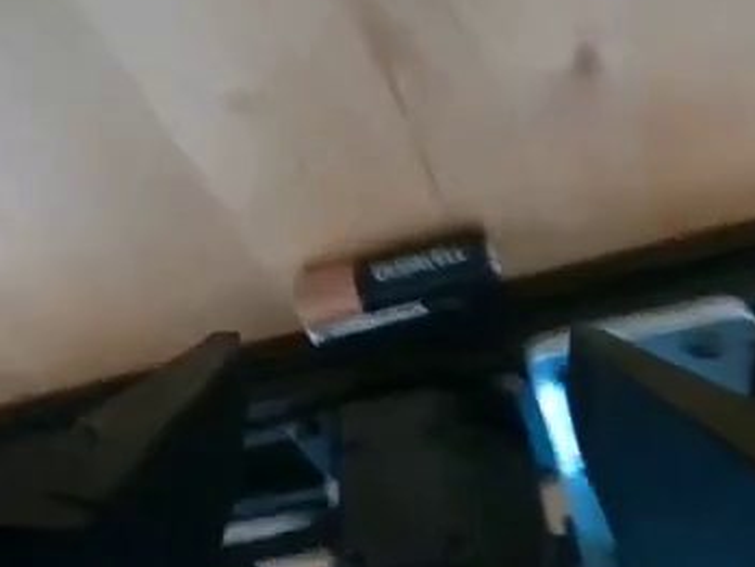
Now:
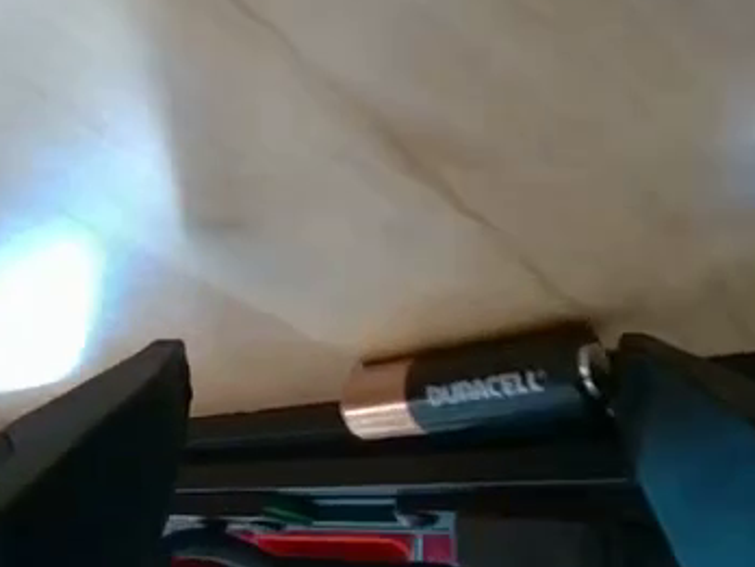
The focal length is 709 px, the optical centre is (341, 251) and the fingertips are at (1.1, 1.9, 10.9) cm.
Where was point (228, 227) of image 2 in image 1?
[249, 109]
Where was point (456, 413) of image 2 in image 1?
[392, 311]
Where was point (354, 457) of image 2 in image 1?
[280, 377]
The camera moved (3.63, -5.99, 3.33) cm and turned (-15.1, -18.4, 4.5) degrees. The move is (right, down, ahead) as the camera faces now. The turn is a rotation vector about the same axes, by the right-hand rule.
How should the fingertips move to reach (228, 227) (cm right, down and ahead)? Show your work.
Match in image 1: (249, 109)
Lens distortion: small
Corrected for the turn = (249, 109) rotated by (15.1, 18.4, -4.5) degrees = (462, -105)
Shift in y = -105 - 227 = -332 px
Pixels from centre = -105 - 251 = -356 px
Depth = (focal length * move down - pixels from centre * move ahead) / shift = (709 * (-5.99) - (-356) * 3.33) / (-332) = (-4246.91 - (-1185.48)) / (-332) = -3061.43 / (-332) = 9.2 cm
Right of the camera = (x - centre x) * depth / focal length = (228 - 341) * 9.2 / 709 = -1.5 cm
Down from the camera = (y - centre y) * depth / focal length = (227 - 251) * 9.2 / 709 = -0.3 cm
Offset = (right, down, depth) - fingertips = (-1.5, -0.3, 9.2) - (1.1, 1.9, 10.9) = (-2.6, -2.2, -1.7) cm
If I closed now, would that point be between the fingertips? no
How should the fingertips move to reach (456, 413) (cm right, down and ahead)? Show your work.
Match in image 1: (392, 311)
Lens distortion: small
Corrected for the turn = (392, 311) rotated by (15.1, 18.4, -4.5) degrees = (636, 104)
Shift in y = 104 - 413 = -309 px
Pixels from centre = 104 - 251 = -147 px
Depth = (focal length * move down - pixels from centre * move ahead) / shift = (709 * (-5.99) - (-147) * 3.33) / (-309) = (-4246.91 - (-489.51)) / (-309) = -3757.4 / (-309) = 12.2 cm
Right of the camera = (x - centre x) * depth / focal length = (456 - 341) * 12.2 / 709 = 2.0 cm
Down from the camera = (y - centre y) * depth / focal length = (413 - 251) * 12.2 / 709 = 2.8 cm
Offset = (right, down, depth) - fingertips = (2.0, 2.8, 12.2) - (1.1, 1.9, 10.9) = (0.9, 0.9, 1.3) cm
If I closed now, would that point be between the fingertips? maybe
